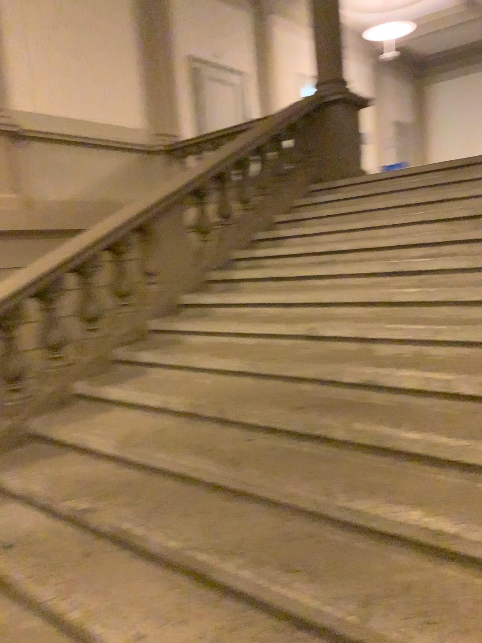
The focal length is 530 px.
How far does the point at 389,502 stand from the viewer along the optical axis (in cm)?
183

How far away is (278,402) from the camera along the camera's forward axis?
102 inches

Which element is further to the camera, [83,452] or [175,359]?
[175,359]

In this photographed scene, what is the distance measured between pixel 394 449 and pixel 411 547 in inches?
16.9

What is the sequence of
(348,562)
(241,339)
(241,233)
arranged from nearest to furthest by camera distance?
(348,562) < (241,339) < (241,233)

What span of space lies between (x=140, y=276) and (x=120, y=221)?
466mm

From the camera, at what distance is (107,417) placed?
2963mm

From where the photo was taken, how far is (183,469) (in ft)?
7.64

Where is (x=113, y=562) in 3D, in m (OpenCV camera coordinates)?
(-0.50, 0.98, 2.10)

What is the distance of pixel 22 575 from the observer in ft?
6.90

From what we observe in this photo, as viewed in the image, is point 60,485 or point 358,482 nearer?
point 358,482

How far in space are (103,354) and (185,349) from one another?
652 mm

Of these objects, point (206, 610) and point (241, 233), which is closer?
point (206, 610)

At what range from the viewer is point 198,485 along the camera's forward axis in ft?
7.50

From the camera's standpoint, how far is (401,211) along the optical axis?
3.96m

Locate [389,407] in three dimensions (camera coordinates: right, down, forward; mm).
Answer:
(644, 399, 2303)

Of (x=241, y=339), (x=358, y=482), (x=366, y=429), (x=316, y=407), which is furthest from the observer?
(x=241, y=339)

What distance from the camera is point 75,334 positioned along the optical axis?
363 centimetres

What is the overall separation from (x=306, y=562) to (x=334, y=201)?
11.7ft

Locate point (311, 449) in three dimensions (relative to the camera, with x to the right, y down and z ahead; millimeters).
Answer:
(302, 572, 2256)

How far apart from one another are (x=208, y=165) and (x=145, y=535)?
332 cm

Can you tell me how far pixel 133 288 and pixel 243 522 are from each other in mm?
2319

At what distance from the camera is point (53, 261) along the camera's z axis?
11.1ft
